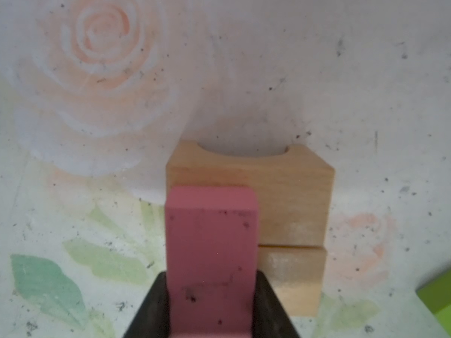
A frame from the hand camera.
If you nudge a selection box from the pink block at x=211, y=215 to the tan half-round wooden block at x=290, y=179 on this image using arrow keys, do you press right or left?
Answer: right
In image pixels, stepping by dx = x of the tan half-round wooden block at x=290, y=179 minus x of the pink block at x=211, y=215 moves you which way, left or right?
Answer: right
